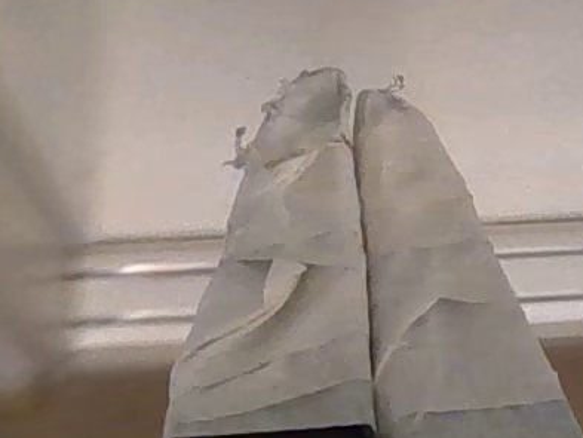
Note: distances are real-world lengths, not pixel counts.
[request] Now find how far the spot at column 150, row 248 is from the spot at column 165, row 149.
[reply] roughly 3.5 inches
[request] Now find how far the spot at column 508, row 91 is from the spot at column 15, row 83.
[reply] roughly 19.1 inches
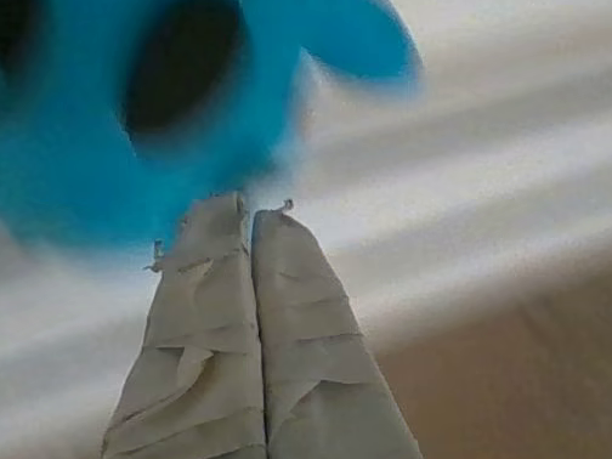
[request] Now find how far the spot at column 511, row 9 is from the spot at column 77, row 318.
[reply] roughly 7.8 inches
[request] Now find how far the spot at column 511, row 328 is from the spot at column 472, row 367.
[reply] roughly 1.2 inches
